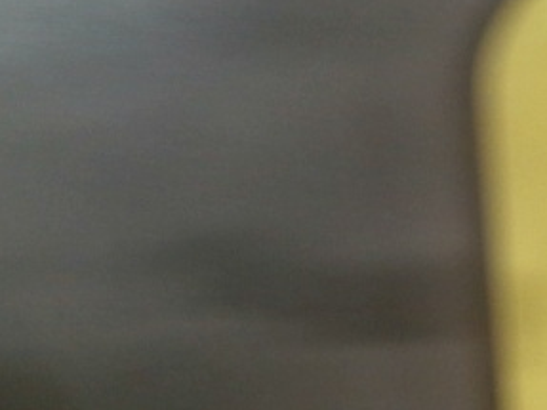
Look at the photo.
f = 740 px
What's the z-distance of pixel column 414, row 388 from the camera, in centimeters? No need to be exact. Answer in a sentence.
The z-distance from the camera to pixel column 414, row 388 is 29 cm.
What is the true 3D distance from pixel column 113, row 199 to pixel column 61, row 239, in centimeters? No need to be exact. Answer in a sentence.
Pixel column 113, row 199 and pixel column 61, row 239 sit about 3 cm from each other.
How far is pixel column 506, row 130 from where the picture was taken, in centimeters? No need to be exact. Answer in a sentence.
Seen from the camera, pixel column 506, row 130 lies at a depth of 22 cm.
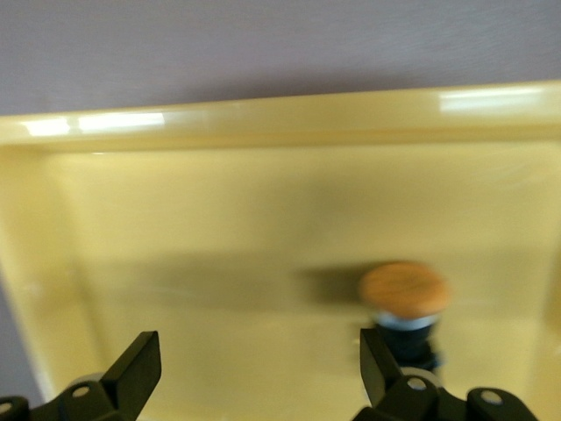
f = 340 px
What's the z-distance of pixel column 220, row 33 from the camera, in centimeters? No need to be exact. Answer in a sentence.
The z-distance from the camera to pixel column 220, row 33 is 16 cm.
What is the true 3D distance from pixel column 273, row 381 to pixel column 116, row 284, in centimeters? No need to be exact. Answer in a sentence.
Pixel column 273, row 381 and pixel column 116, row 284 sit about 13 cm from each other.
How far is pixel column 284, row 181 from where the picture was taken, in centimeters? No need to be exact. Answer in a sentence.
Seen from the camera, pixel column 284, row 181 lies at a depth of 18 cm.
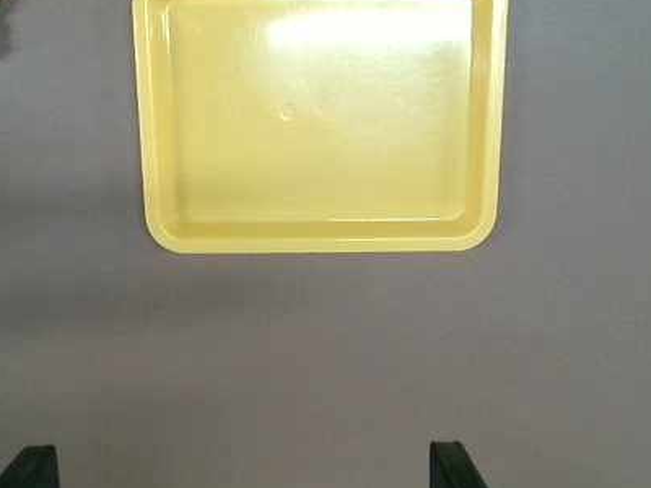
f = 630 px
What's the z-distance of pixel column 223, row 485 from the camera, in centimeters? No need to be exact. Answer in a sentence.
The z-distance from the camera to pixel column 223, row 485 is 69 cm.
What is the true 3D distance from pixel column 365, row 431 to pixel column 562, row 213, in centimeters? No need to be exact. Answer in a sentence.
Pixel column 365, row 431 and pixel column 562, row 213 sit about 30 cm from each other.
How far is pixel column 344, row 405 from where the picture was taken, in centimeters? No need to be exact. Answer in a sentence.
Seen from the camera, pixel column 344, row 405 lies at a depth of 67 cm.
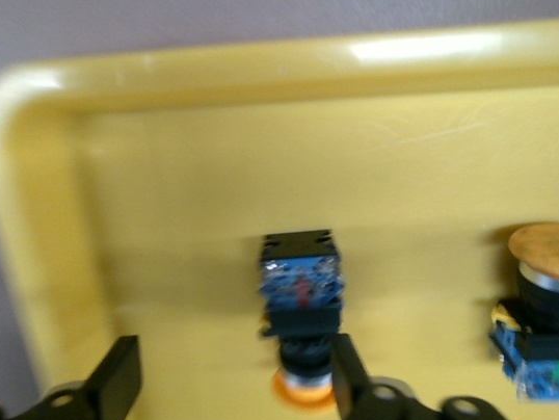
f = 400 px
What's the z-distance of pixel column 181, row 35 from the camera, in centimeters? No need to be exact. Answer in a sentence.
The z-distance from the camera to pixel column 181, row 35 is 17 cm.
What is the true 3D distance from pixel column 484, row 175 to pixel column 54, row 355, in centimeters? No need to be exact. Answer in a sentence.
Pixel column 484, row 175 and pixel column 54, row 355 sit about 23 cm from each other.
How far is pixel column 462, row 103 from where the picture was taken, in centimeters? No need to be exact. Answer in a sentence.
Seen from the camera, pixel column 462, row 103 lies at a depth of 18 cm.
